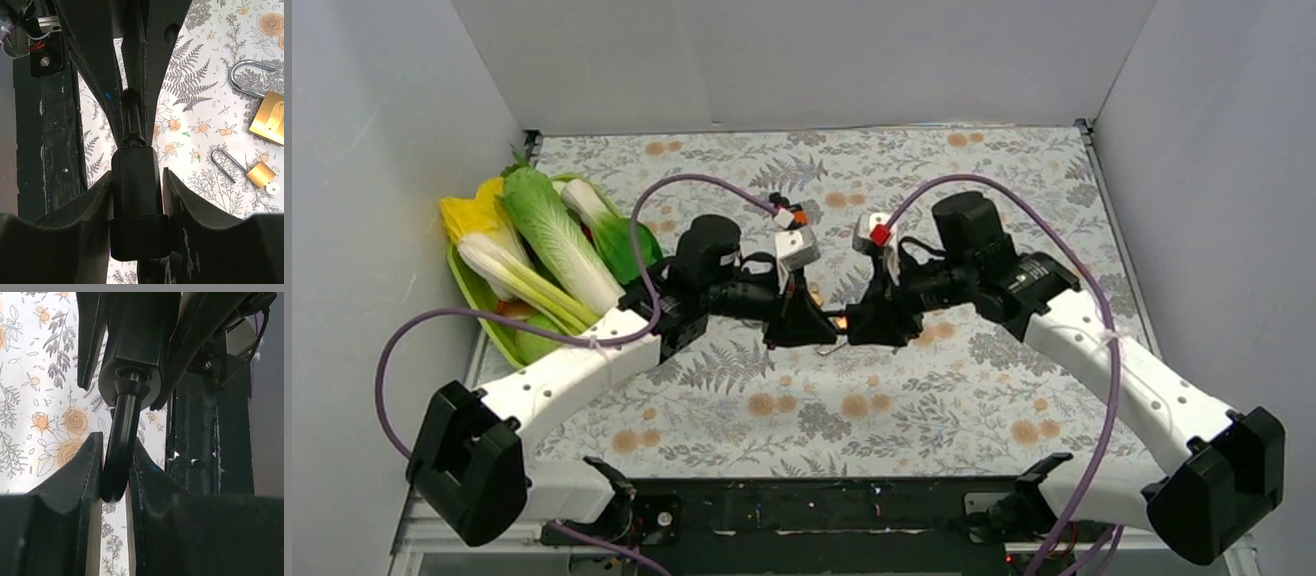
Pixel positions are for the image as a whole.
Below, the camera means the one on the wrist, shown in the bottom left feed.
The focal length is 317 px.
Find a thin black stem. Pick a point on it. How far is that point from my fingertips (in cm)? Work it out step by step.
Where the fingertips would meet: at (114, 440), depth ≈ 14.9 cm
Thin black stem: at (122, 439), depth ≈ 10.9 cm
Forward = object depth - fingertip depth = 10.9 - 14.9 = -4.0 cm
Right of the fingertips ≈ 0.3 cm
Down from the fingertips ≈ -0.5 cm
Total distance = √(forward² + right² + down²) = √((-4.0)² + 0.3² + (-0.5)²) = 4.0 cm
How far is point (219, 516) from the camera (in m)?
0.03
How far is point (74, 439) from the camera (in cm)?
34.8
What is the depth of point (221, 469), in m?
0.40
